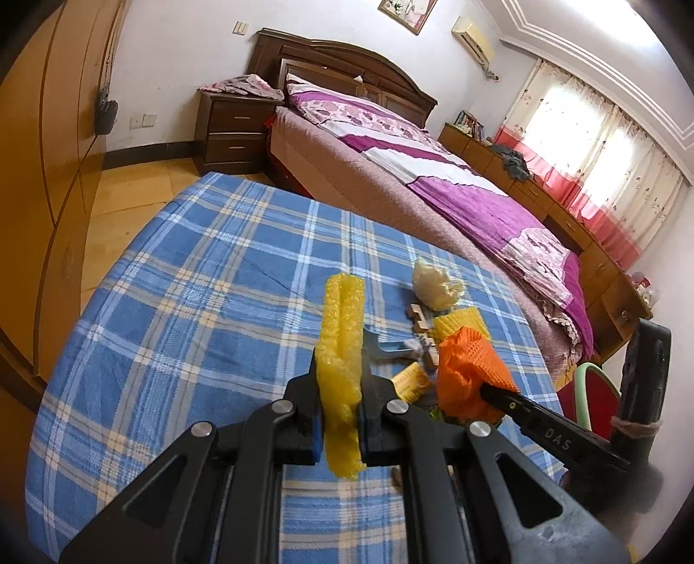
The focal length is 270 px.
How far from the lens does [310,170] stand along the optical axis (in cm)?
121.5

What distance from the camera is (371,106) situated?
5.773 ft

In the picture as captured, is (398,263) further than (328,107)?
No

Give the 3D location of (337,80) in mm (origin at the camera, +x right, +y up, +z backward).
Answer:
(-47, 1575, -1586)

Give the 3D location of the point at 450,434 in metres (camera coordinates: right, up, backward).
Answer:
(0.033, -0.045, -0.068)

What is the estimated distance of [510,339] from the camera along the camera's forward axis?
1.095 feet

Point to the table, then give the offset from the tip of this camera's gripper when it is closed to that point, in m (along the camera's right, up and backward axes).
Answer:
[174,304], offset (-0.137, 0.021, -0.053)

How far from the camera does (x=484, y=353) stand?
188 mm

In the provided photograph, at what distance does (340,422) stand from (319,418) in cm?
1.3

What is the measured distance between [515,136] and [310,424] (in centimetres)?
376.9

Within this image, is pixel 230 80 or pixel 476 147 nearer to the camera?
pixel 230 80

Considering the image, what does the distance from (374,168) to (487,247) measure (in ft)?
1.780

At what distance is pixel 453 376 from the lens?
17.6 cm

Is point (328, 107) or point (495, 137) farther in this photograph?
point (495, 137)

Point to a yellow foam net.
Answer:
[341,334]

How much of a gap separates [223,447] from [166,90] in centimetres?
187.5

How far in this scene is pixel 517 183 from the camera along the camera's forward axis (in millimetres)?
2431

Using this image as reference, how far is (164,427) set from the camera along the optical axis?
12.3cm

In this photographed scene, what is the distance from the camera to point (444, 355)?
0.191 meters
